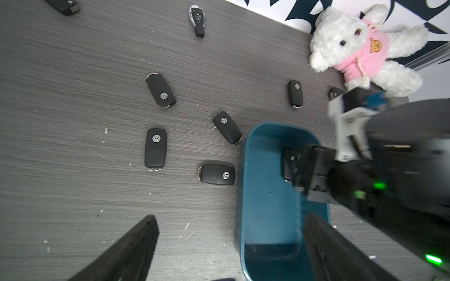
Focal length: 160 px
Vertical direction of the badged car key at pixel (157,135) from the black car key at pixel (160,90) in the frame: down
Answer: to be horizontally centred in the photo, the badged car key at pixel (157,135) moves right.
